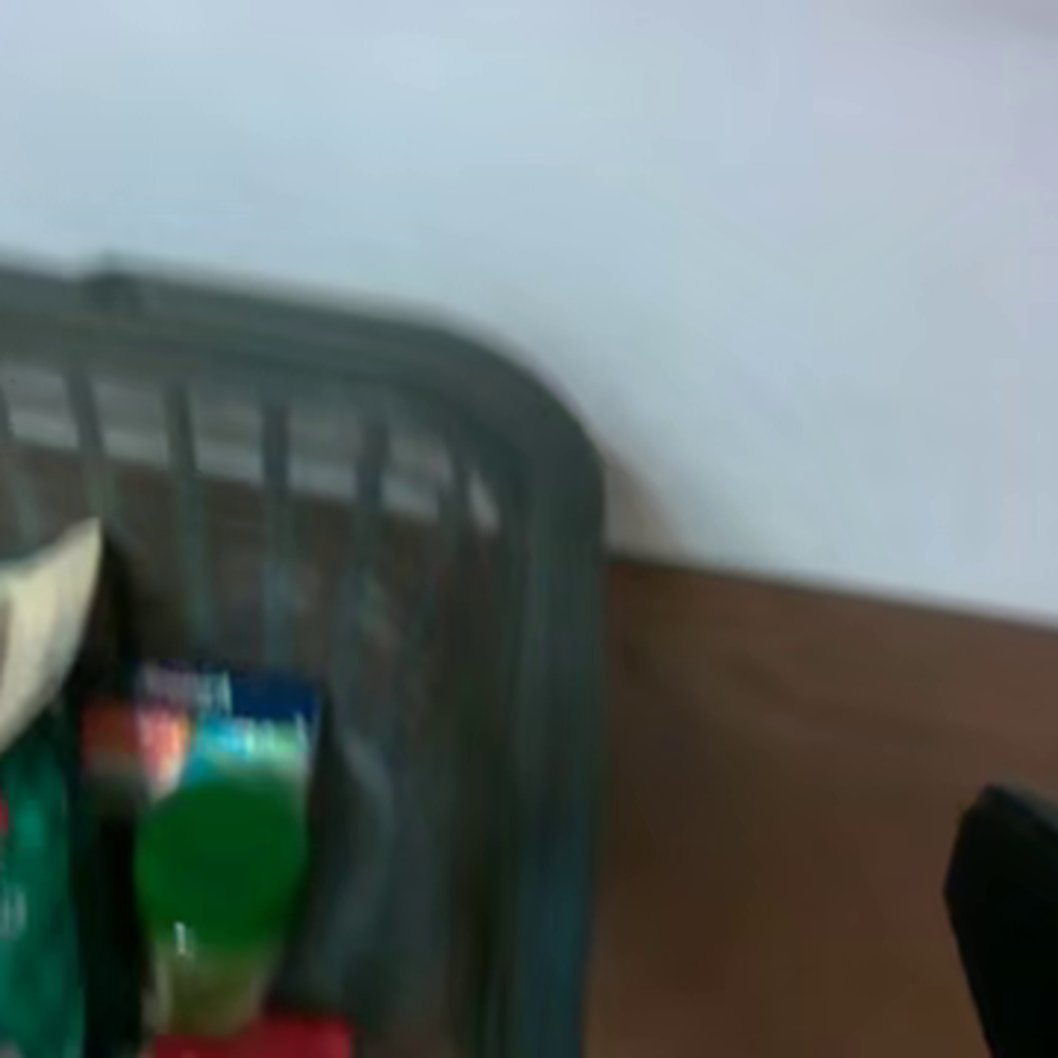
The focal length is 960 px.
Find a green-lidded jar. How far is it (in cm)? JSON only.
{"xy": [218, 865], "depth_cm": 36.7}
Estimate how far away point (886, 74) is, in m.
0.374
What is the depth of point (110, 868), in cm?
39.1
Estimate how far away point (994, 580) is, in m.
0.607
